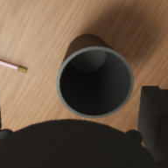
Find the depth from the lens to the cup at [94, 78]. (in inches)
That's 14.0 in.
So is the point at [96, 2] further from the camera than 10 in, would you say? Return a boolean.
true
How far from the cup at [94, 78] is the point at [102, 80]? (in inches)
It comes to 0.6 in.
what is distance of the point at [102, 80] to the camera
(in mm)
I'd say 344 mm.
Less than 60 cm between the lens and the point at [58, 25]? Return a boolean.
true
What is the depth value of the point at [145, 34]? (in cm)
That's 36.2 cm.
